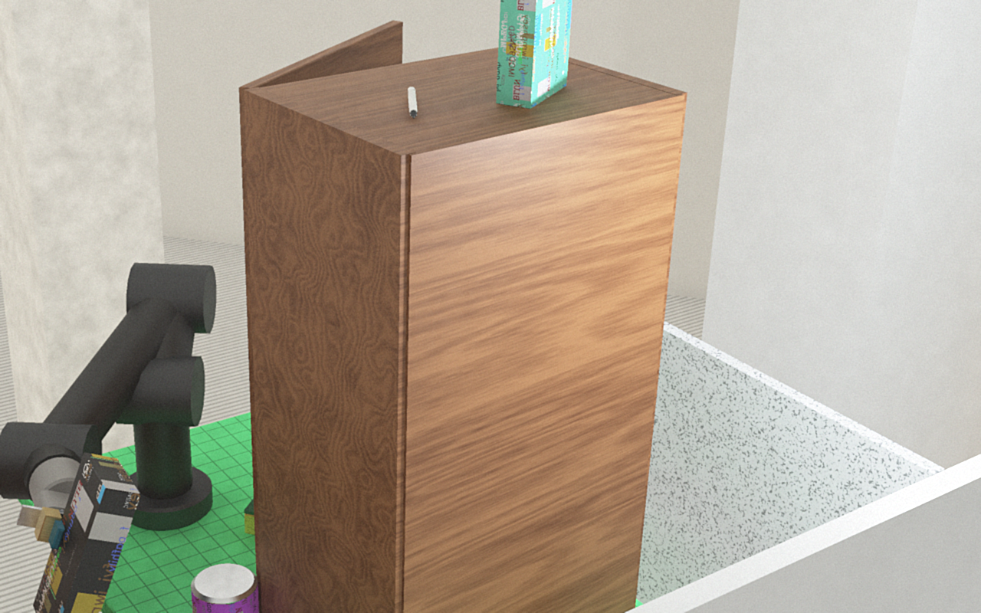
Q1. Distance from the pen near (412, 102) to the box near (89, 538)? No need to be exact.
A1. That's roughly 0.6 metres.

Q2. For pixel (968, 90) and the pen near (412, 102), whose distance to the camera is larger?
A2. Pixel (968, 90) is more distant.

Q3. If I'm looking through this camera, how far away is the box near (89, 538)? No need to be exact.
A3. Its depth is about 1.4 metres.

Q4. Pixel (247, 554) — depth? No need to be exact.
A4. The depth is 1.8 metres.

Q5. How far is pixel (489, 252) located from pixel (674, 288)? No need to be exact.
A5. I'd say 3.6 metres.

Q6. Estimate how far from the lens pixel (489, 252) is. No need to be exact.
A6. About 1.3 metres.

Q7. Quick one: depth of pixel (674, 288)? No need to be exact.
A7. I'd estimate 4.8 metres.

